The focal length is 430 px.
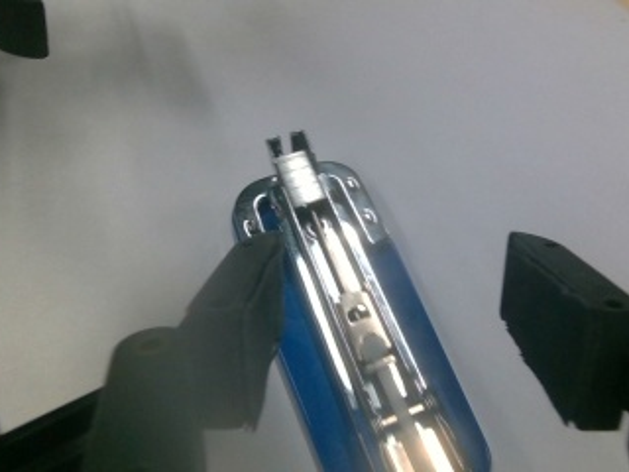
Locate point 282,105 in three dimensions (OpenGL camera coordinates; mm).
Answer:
(-17, 70, -231)

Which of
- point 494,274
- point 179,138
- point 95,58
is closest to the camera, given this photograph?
point 494,274

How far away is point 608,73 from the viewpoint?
0.228m

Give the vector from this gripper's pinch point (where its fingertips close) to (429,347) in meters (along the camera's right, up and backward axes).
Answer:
(0.019, -0.031, -0.030)

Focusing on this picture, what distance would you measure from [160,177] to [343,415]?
0.455ft

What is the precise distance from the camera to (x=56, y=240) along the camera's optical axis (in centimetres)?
19.2

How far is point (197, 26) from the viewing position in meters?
0.276

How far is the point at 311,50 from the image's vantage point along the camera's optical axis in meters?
0.256

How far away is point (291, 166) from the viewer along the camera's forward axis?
0.157 metres

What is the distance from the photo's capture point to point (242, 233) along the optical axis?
0.169 m

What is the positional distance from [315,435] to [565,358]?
84 millimetres

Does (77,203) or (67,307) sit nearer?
(67,307)

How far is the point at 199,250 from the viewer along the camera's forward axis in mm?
184

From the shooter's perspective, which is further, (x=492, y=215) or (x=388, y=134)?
(x=388, y=134)

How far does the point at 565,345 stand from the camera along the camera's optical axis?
7.1 centimetres

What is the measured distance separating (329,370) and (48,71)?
0.241 metres

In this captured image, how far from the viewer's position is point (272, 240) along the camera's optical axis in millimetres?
94

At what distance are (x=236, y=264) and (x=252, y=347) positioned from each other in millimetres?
19

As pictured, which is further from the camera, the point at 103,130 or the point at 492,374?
the point at 103,130

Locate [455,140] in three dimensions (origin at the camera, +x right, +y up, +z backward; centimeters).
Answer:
(7.1, 4.8, -20.9)

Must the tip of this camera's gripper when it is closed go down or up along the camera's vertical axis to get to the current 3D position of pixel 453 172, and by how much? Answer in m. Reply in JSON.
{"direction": "up", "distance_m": 0.037}

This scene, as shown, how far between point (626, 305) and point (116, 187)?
202 mm

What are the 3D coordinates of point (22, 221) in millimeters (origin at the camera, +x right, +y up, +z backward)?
(-127, 6, -199)

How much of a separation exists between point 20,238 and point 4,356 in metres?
0.053

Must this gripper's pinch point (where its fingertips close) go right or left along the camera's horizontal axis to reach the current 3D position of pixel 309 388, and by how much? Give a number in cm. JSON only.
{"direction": "left", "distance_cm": 2.1}

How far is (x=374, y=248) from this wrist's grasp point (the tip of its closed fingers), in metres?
0.048

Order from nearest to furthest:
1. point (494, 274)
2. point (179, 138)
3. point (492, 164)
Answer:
point (494, 274), point (492, 164), point (179, 138)
